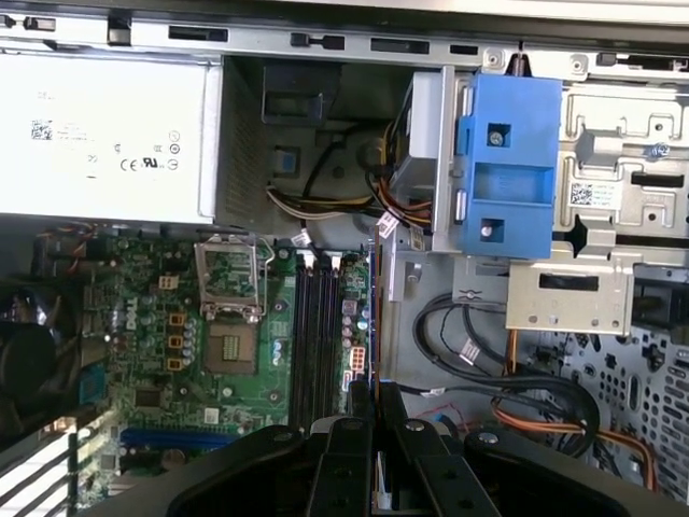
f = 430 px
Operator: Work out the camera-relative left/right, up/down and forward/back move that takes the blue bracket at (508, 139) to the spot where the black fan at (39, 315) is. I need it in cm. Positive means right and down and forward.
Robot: [-26.5, +8.9, +6.7]
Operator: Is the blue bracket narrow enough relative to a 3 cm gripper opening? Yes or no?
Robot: No
